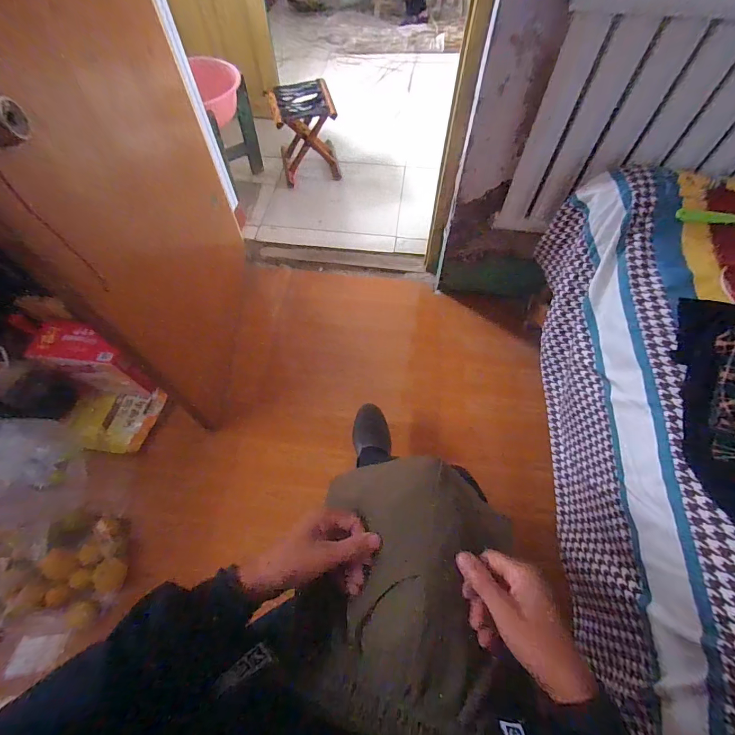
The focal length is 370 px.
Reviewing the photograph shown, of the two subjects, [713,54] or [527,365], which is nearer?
[713,54]

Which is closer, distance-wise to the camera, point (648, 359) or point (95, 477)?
point (648, 359)

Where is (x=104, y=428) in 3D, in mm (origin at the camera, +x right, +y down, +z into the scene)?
(-768, 177, 1075)

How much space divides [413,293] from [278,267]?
21.42 inches

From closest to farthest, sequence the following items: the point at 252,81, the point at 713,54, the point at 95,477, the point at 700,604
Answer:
1. the point at 700,604
2. the point at 713,54
3. the point at 95,477
4. the point at 252,81

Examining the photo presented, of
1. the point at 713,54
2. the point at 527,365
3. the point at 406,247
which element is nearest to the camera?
the point at 713,54

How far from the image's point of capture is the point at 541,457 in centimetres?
113.5

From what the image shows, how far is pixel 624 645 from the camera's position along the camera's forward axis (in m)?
0.617

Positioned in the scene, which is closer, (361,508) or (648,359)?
(361,508)

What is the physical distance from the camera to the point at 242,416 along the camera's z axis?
1.279 m

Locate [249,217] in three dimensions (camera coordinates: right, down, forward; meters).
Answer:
(-0.488, -0.619, 1.523)

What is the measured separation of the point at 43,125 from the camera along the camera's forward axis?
61.7 cm

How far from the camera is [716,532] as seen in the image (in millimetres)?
538

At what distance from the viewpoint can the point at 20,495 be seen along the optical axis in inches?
37.01

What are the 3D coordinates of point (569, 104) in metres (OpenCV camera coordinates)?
(0.430, -0.560, 0.784)

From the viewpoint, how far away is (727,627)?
0.490m

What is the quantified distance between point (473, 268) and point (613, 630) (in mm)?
999

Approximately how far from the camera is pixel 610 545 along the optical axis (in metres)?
0.697

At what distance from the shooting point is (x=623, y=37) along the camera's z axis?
2.201 ft

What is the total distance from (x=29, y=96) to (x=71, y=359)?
67.5cm

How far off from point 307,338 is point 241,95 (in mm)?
957

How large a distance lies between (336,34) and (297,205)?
1.396 m

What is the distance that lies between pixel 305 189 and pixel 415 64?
114.6 centimetres
